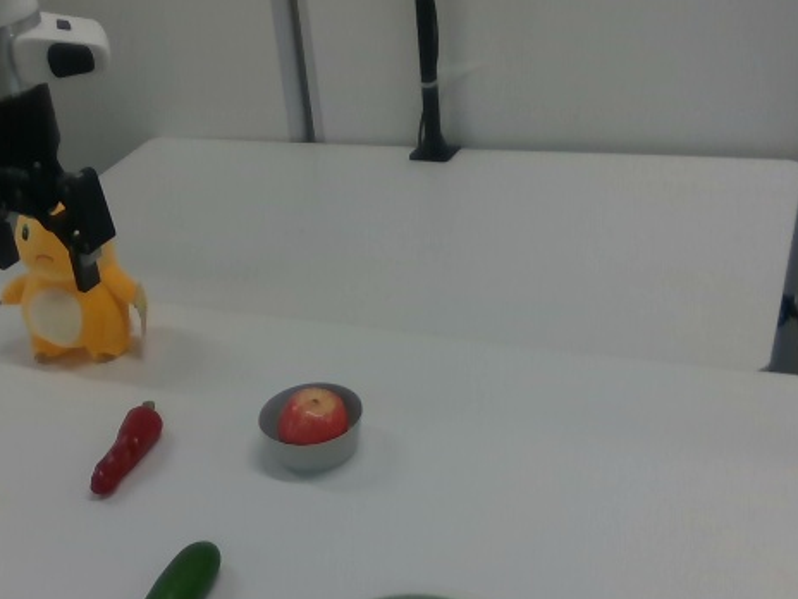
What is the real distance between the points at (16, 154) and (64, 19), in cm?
10.7
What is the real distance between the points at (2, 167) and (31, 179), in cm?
2.8
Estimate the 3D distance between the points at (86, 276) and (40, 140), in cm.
11.5
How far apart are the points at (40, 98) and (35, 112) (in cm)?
1.1
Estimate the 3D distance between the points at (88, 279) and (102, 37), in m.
0.190
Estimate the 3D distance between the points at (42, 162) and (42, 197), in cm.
2.9
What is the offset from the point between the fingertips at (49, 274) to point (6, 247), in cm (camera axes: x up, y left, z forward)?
2.4, 3.9, 1.0
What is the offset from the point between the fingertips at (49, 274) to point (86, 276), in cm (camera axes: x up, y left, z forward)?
-0.5, -3.9, -3.8
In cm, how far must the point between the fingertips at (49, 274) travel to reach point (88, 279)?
5.6
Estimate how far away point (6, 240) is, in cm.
89.0
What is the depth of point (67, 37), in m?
0.751
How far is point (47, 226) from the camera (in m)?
0.819
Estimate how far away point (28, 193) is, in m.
0.811
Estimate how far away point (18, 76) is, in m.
0.748
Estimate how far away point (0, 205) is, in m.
0.861
